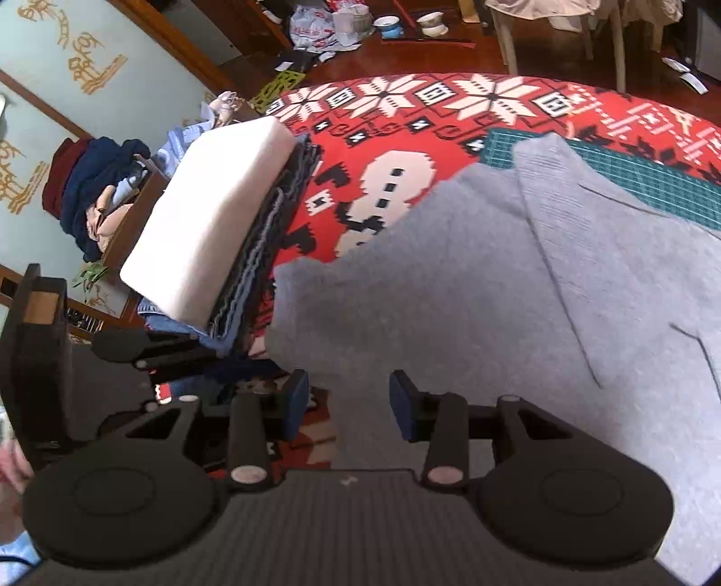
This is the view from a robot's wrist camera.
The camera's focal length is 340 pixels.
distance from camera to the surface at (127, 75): 1.079 m
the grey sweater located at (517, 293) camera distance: 0.194 m
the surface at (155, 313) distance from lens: 0.355 m
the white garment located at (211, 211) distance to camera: 0.265 m
